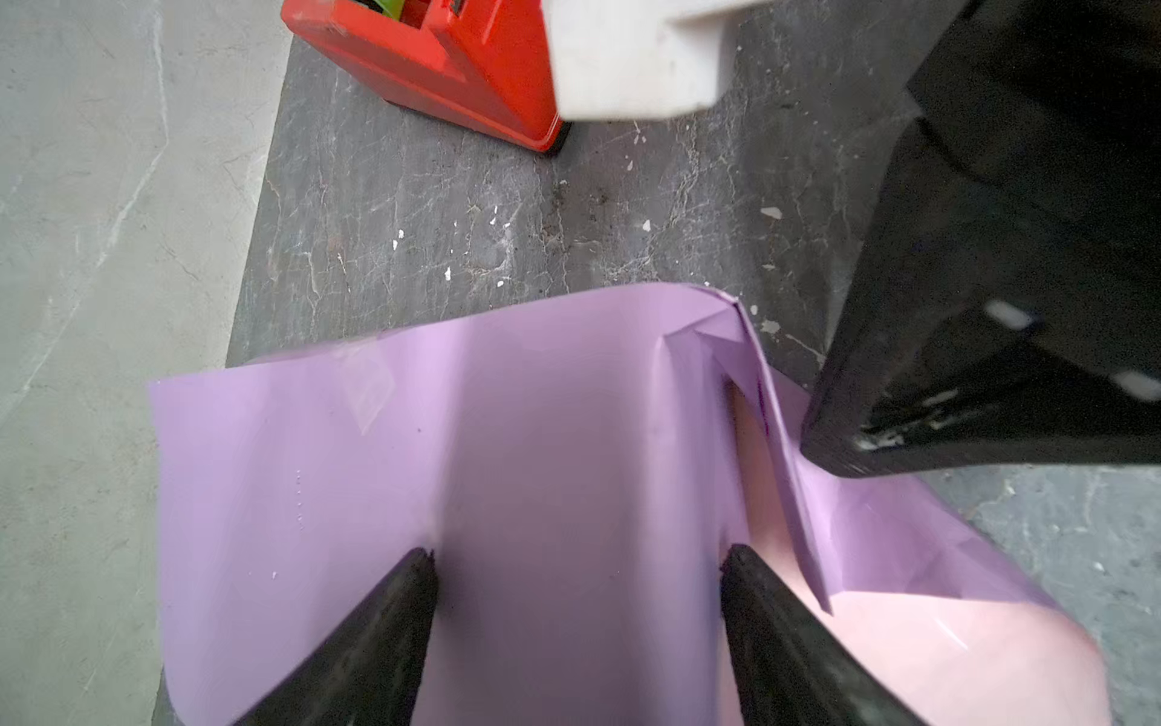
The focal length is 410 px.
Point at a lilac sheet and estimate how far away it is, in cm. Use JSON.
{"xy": [522, 440], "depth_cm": 8.4}
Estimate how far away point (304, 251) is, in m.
0.303
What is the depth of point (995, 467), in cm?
10.4
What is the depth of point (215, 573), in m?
0.129
